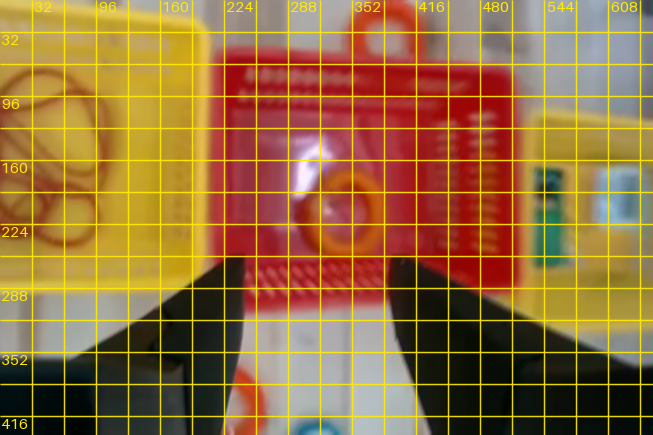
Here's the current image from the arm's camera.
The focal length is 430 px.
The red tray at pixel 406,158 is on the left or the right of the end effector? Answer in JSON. {"result": "right"}
